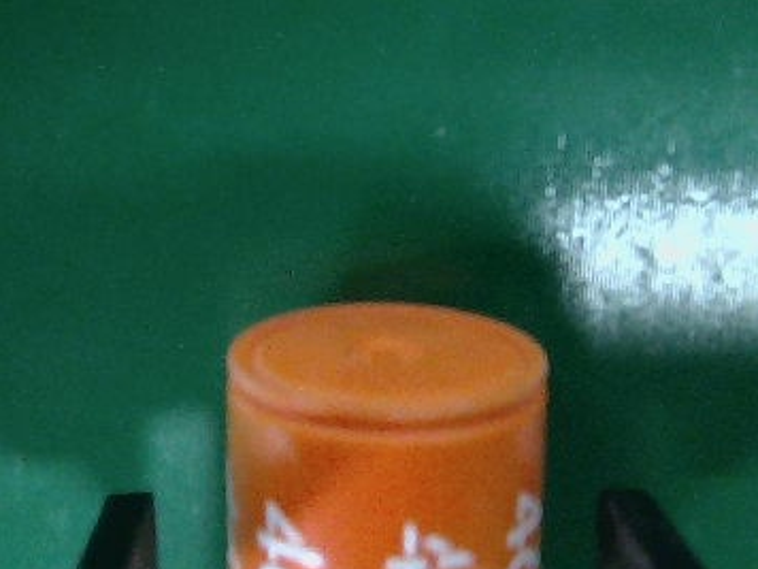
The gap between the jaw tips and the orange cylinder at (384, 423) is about 4.3 centimeters.
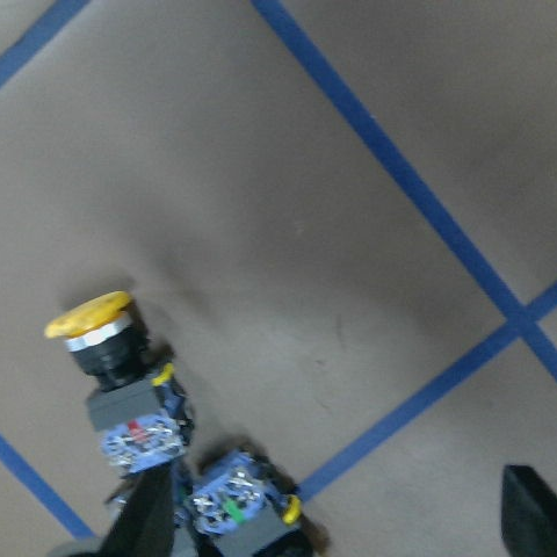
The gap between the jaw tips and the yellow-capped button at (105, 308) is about 14.0 centimeters.
